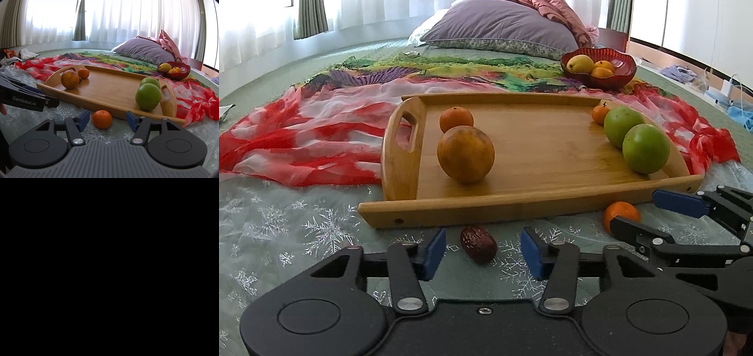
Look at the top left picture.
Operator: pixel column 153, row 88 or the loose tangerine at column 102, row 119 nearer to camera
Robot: Should be the loose tangerine at column 102, row 119.
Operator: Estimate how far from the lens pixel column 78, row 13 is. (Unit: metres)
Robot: Roughly 1.409 metres.
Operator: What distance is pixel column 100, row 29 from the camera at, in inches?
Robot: Looks like 64.2 inches.
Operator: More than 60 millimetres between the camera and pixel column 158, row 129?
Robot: yep
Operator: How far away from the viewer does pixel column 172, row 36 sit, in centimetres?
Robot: Roughly 130.5 centimetres.
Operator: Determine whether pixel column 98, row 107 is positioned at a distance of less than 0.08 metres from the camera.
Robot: nope
